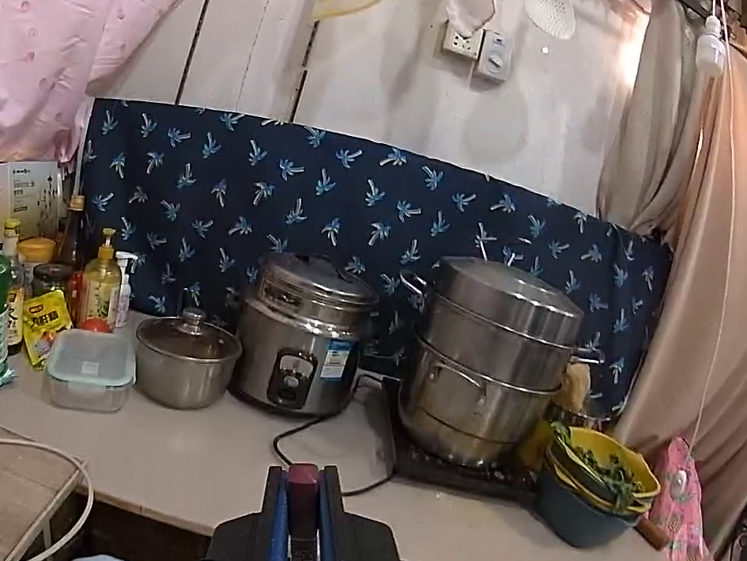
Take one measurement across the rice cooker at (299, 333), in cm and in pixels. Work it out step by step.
Actual size: about 21.8 cm
Endpoints: (241, 319), (359, 349)
Apparent size = sqrt((359 - 241)^2 + (349 - 319)^2) = 122 px
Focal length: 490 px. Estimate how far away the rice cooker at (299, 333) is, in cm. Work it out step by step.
Distance = focal length * actual size / apparent size = 490 * 21.8 / 122 = 87.6 cm
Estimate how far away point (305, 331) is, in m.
0.81
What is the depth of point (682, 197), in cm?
87.8
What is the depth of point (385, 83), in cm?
101.0
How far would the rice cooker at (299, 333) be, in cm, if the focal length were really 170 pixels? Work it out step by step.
Distance = focal length * actual size / apparent size = 170 * 21.8 / 122 = 30.4 cm
